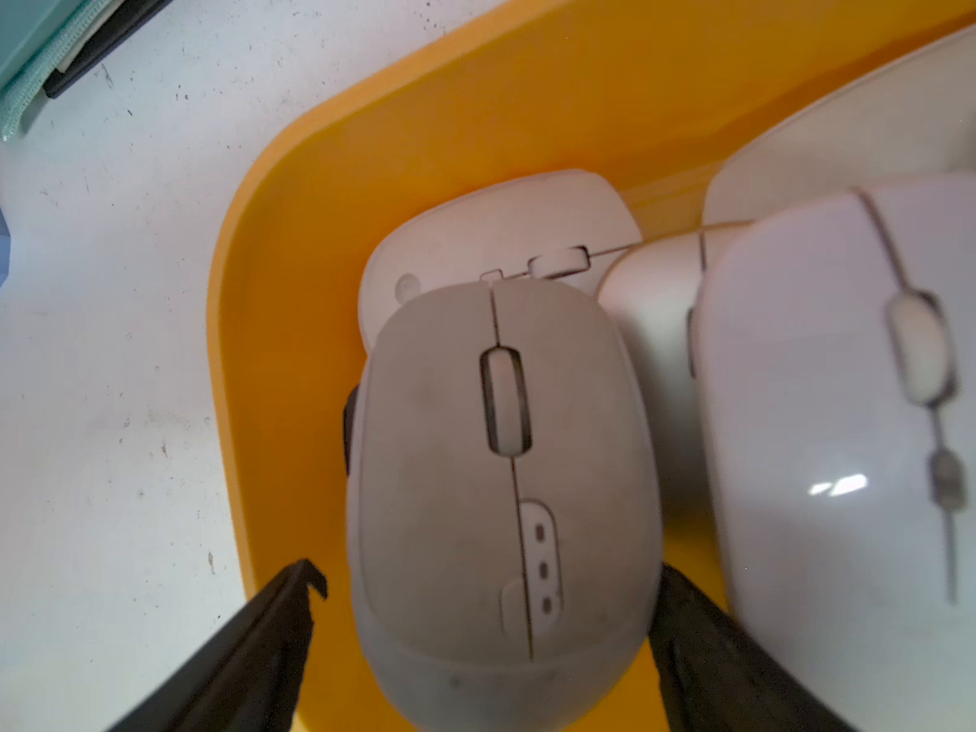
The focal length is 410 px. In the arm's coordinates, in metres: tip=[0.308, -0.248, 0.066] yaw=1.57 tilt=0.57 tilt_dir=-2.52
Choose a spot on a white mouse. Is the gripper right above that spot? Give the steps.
White mouse: pixel (879, 306)
Spot straight below the gripper: (477, 591)
Error right in the picture: about 0.068 m
Error up in the picture: about 0.058 m
Picture right, in the arm's axes = (cos(yaw), sin(yaw)) = (cos(1.57), sin(1.57)) = (0.001, 1.000)
Picture up, in the arm's axes = (-sin(yaw), cos(yaw)) = (-1.000, 0.001)
Move = error right * picture right + error up * picture up = 0.068 * (0.001, 1.000) + 0.058 * (-1.000, 0.001) = (-0.058, 0.068) m
New position = tip + move = (0.308, -0.248) + (-0.058, 0.068) = (0.250, -0.180) m
Distance to move = sqrt((-0.058)^2 + 0.068^2) = 0.089 m
Lined up (within 0.02 m)? 0.089 >= 0.02, so no
